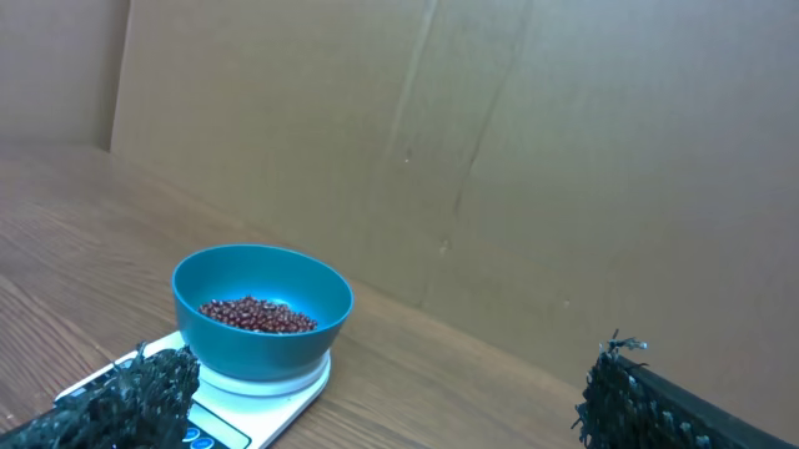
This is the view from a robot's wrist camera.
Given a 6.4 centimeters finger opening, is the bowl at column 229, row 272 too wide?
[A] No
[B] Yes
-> B
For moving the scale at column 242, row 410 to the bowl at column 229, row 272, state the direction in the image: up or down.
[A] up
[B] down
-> A
